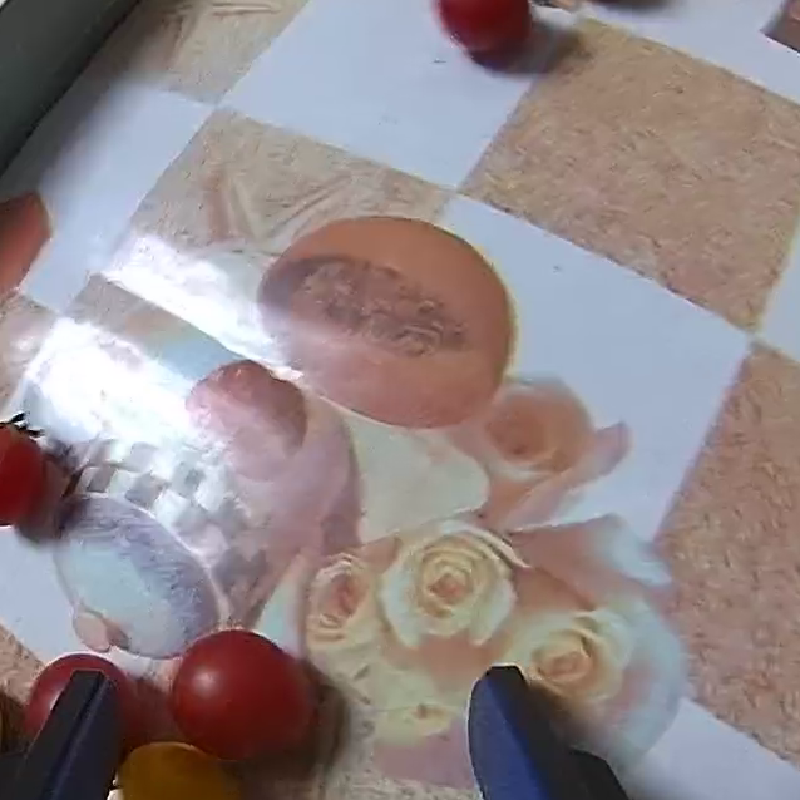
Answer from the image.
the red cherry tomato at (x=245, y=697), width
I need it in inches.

around 0.9 inches

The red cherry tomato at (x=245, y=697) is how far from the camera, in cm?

around 12.2 centimeters

